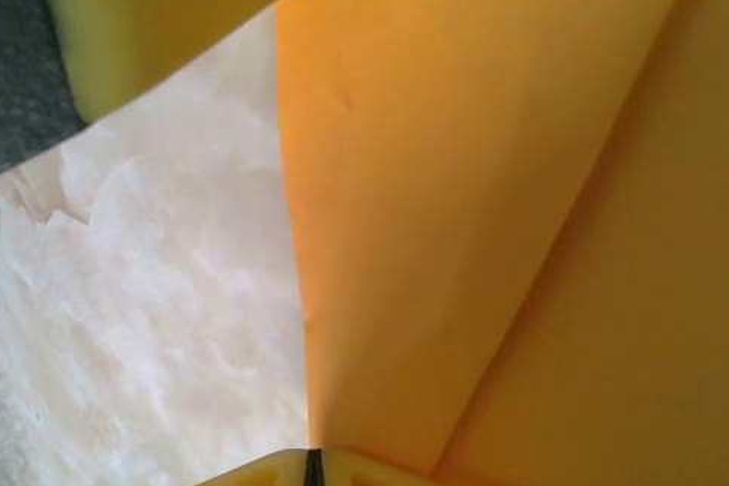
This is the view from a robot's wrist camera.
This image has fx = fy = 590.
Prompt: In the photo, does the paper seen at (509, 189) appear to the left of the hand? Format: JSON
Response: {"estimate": false}

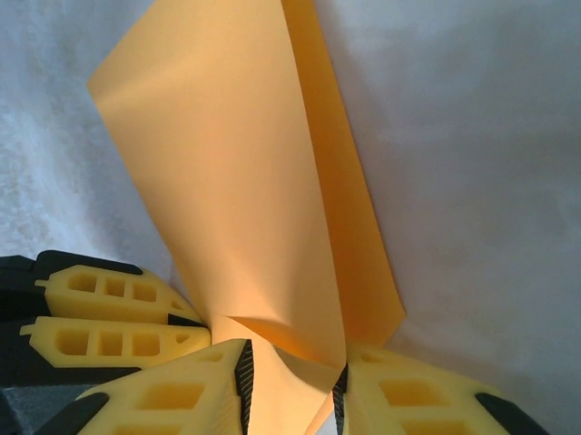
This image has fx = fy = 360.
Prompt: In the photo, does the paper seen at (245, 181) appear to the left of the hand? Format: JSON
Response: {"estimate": true}

